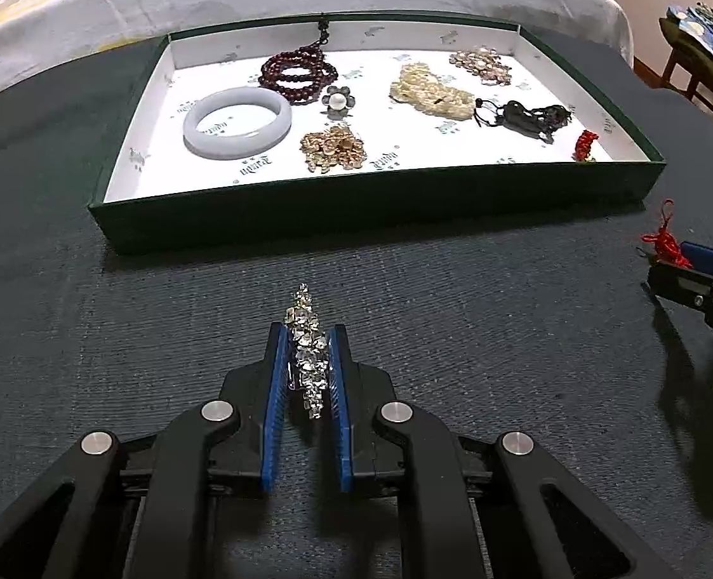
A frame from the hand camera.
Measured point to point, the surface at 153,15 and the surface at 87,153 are 28.0 cm apart.
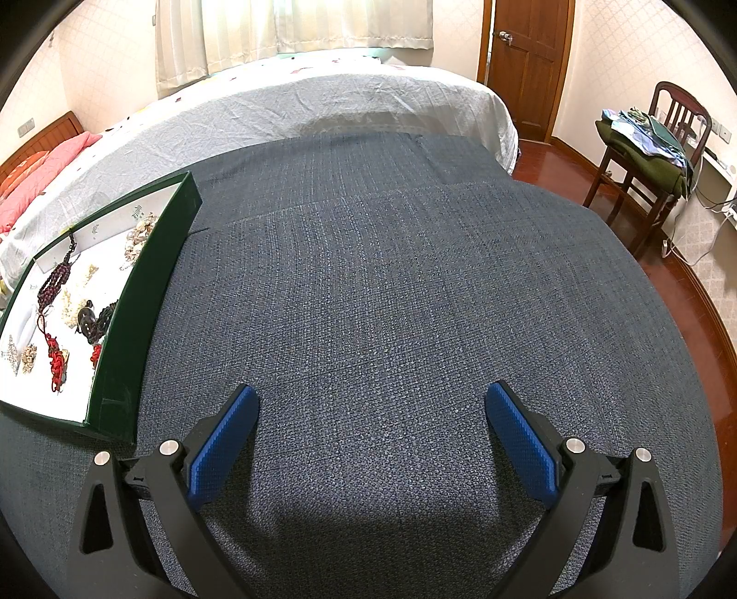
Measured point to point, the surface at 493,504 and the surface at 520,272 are 12.8 cm apart.
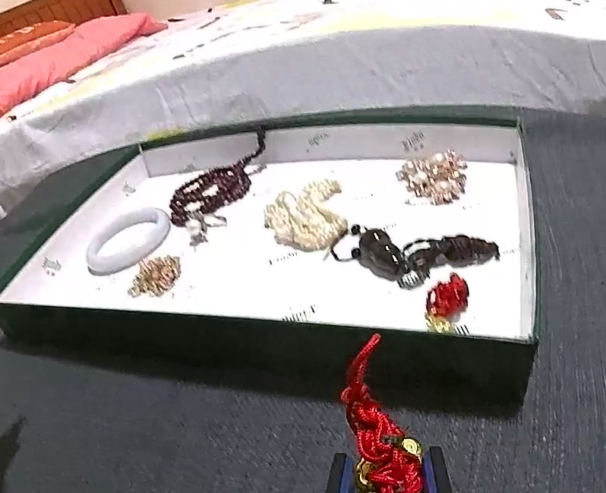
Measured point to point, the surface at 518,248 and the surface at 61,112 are 71.4 cm apart.
